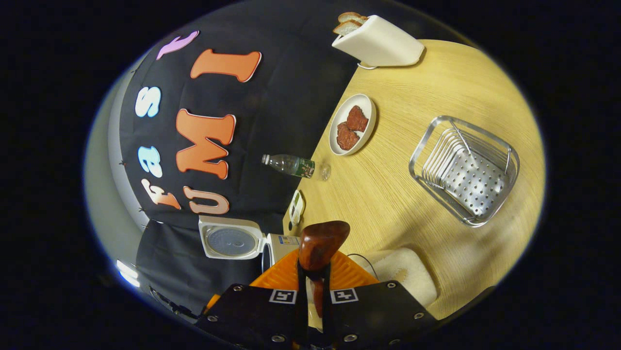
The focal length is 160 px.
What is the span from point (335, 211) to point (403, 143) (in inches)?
10.84

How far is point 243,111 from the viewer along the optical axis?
52.1 cm

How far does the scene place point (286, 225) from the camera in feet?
2.84

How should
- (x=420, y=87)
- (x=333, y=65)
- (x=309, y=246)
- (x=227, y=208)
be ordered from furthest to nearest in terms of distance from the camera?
(x=227, y=208) > (x=333, y=65) > (x=420, y=87) > (x=309, y=246)

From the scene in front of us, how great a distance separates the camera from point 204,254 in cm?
79.9

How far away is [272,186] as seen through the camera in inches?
31.76

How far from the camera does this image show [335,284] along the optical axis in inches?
3.00

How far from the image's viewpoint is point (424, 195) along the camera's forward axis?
0.19m

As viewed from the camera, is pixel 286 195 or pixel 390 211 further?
pixel 286 195

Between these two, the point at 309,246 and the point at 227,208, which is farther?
the point at 227,208

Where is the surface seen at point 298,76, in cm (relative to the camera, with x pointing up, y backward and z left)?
(43.3, -46.8, 5.6)

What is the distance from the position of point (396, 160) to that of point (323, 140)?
399 mm

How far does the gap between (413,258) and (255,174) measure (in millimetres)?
733

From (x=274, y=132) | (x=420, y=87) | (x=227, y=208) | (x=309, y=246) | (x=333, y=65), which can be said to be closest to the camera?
(x=309, y=246)

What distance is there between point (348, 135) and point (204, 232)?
58.0 cm

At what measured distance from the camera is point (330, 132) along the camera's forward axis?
1.588 feet

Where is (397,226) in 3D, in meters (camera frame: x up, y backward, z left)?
(-0.094, -0.222, -0.143)

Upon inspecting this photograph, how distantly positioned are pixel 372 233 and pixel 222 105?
690 millimetres

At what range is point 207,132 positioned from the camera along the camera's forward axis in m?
0.53

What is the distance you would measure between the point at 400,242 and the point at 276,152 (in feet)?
2.04

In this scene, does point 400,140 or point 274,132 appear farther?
point 274,132

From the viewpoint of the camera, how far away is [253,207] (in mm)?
871

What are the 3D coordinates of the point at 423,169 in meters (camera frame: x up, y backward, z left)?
(0.014, -0.196, -0.174)
